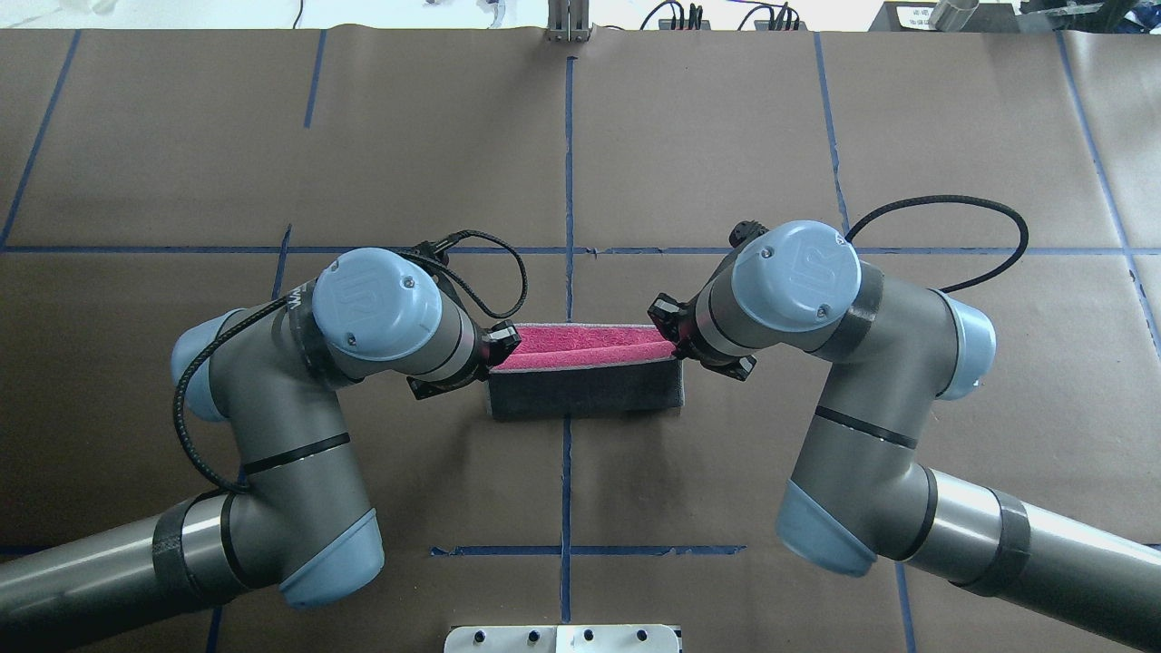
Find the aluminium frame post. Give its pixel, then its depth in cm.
(567, 20), 99.2 cm
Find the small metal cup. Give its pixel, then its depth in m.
(948, 14), 1.080 m
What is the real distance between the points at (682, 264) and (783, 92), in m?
0.34
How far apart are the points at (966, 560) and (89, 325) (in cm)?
103.3
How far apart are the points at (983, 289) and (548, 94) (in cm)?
69.6
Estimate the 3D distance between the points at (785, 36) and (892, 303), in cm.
75.2
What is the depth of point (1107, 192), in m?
0.94
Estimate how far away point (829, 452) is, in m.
0.46
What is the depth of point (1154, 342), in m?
0.86
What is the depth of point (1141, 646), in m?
0.45
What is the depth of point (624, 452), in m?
0.80
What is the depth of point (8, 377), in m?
0.82
